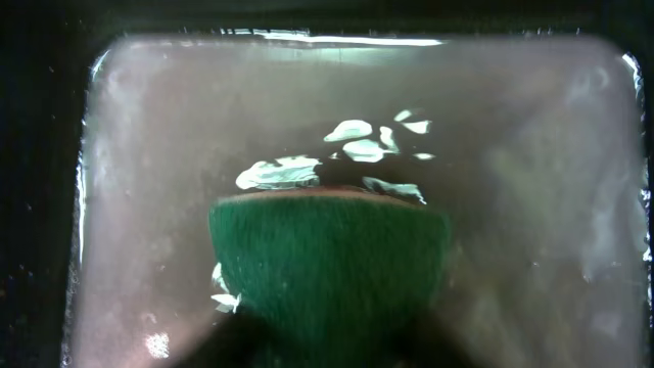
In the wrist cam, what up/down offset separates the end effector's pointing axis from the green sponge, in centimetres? up: 2.4 centimetres
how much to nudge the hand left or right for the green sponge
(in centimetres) right: 0.2 centimetres
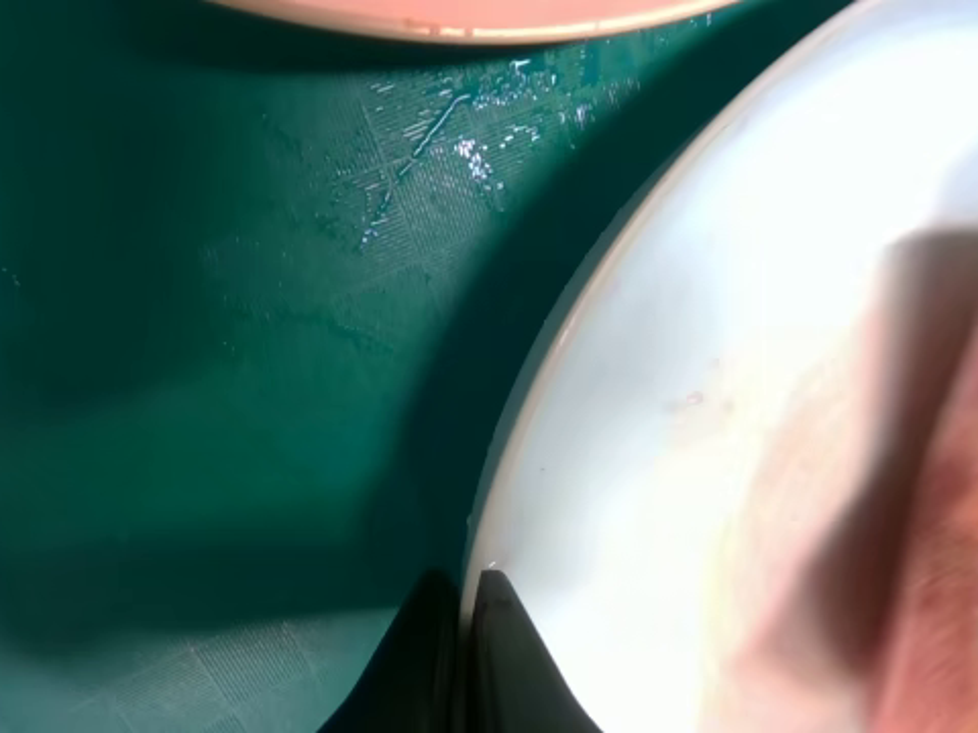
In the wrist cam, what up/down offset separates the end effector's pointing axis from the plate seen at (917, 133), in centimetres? up: 6.0 centimetres
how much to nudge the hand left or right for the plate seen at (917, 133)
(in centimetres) right: 7.3 centimetres
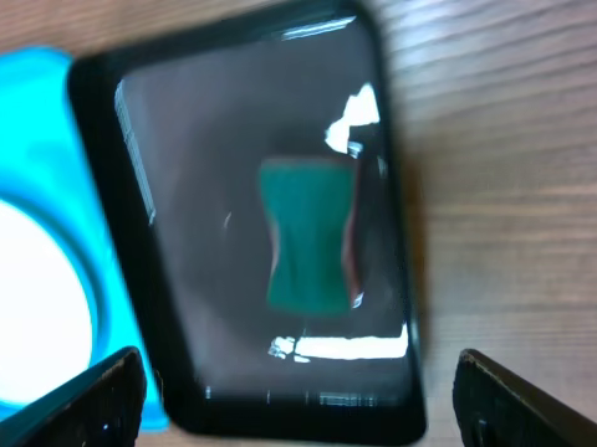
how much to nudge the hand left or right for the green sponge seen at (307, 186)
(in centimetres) right: 0.5 centimetres
